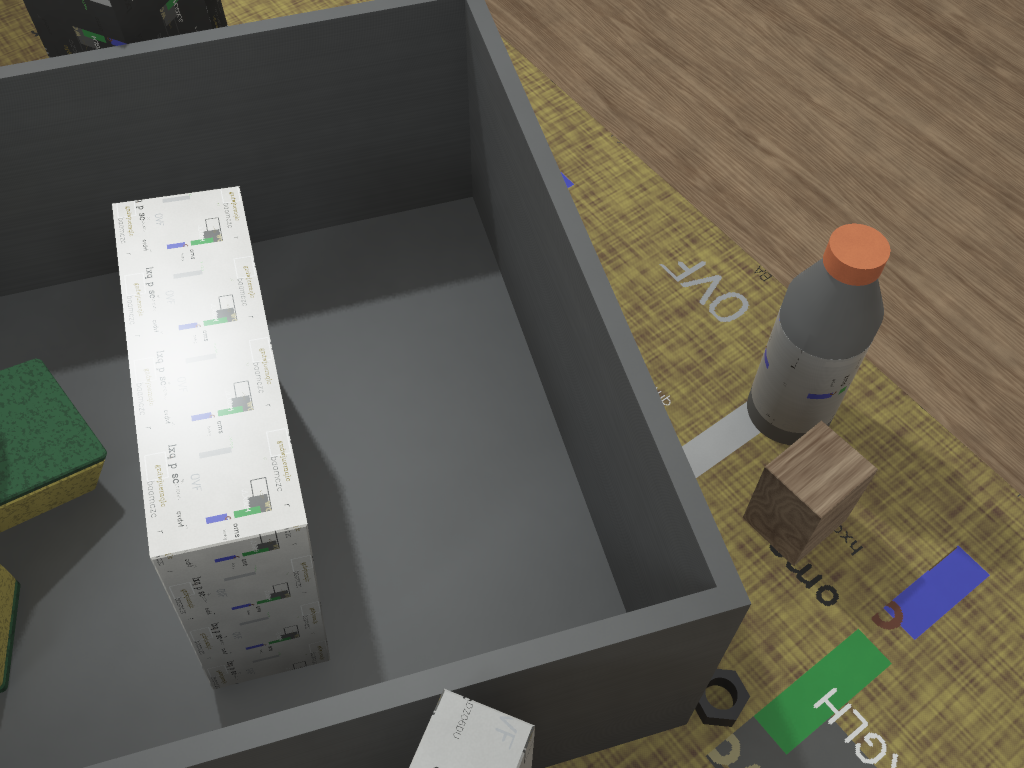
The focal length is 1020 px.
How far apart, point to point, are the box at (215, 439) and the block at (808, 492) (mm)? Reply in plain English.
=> About 302mm, straight-line.
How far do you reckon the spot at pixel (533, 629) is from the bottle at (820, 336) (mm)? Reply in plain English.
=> Just about 220mm.
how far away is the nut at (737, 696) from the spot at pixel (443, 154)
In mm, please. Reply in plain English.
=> Roughly 393mm in a straight line.
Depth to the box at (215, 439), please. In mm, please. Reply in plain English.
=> It's about 437mm away.
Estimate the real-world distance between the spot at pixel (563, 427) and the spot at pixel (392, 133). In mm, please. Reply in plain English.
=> It's about 224mm.
